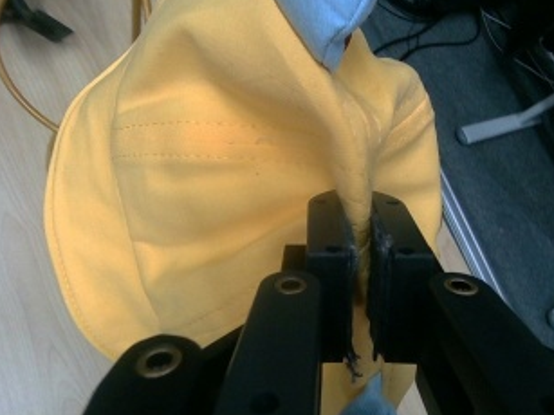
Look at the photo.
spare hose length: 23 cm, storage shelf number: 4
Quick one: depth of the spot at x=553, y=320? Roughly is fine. roughly 1.31 metres
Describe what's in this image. A black two-jaw gripper is pinching a yellow fabric item with light blue parts, held above a wood-look floor and a dark grey carpet or mat.
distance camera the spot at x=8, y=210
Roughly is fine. roughly 0.38 metres
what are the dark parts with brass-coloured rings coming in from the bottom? They're the jaws and linkage arms of the gripper.
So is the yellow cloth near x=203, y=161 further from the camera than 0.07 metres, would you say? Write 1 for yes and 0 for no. 1
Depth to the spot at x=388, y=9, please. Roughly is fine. roughly 1.58 metres
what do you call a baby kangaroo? A joey
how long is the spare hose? The spare hose is 23 cm long.
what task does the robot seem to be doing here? It seems to be picking up or handling a piece of fabric.
